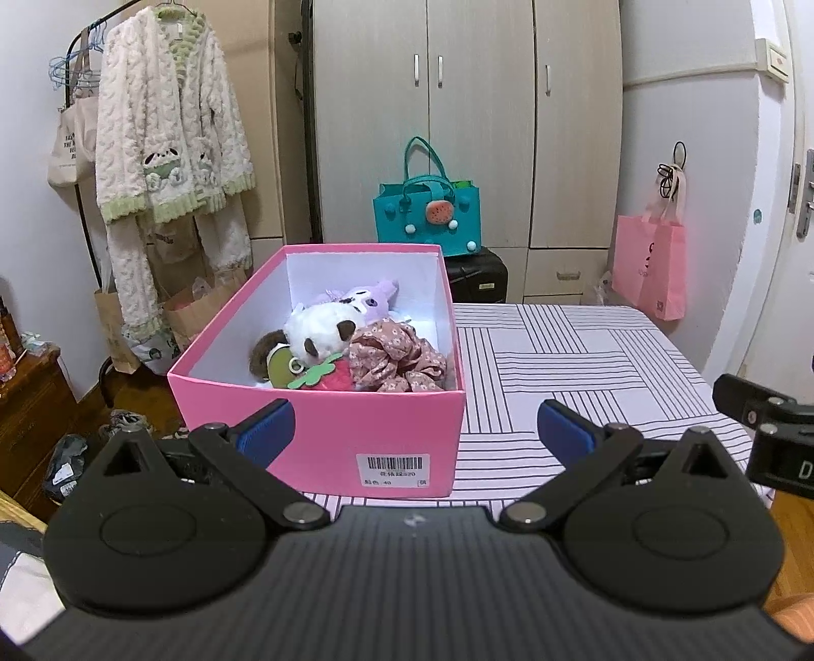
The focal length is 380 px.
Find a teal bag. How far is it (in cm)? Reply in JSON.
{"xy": [428, 207], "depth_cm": 100.5}
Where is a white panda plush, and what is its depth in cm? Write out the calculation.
Location: (318, 331)
Edge pixels: (289, 343), (363, 314)
Apparent size = √((363 - 289)² + (343 - 314)²) = 79 px
True size ≈ 8.0 cm
Depth = focal length × true size / apparent size = 380 × 8.0 / 79 = 38.5 cm
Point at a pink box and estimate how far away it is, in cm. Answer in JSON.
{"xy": [340, 427], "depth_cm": 23.3}
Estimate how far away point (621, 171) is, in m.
1.190
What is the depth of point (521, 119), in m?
1.087
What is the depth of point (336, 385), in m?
0.316
